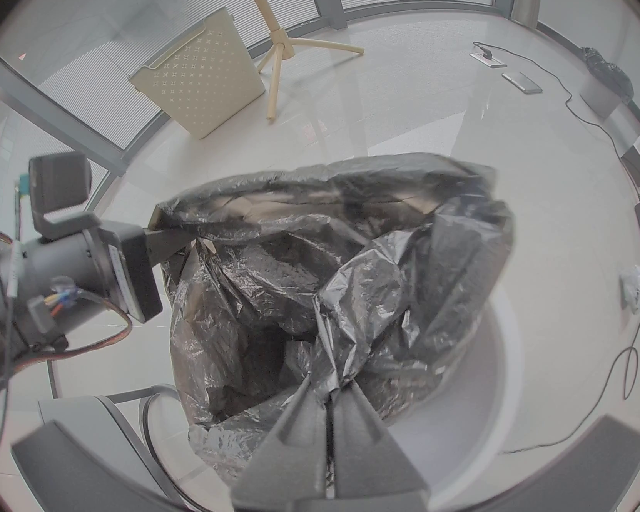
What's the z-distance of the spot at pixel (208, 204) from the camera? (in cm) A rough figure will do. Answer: around 13 centimeters
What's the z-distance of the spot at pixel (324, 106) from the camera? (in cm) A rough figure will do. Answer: around 50 centimeters
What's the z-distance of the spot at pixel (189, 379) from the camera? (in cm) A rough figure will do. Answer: around 14 centimeters
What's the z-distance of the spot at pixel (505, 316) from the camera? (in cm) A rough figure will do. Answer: around 26 centimeters
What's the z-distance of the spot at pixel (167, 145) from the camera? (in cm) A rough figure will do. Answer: around 74 centimeters
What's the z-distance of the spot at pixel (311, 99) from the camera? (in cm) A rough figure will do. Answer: around 52 centimeters
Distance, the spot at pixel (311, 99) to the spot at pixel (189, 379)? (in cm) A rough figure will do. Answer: around 71 centimeters
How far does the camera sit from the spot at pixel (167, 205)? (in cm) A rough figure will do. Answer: around 14 centimeters
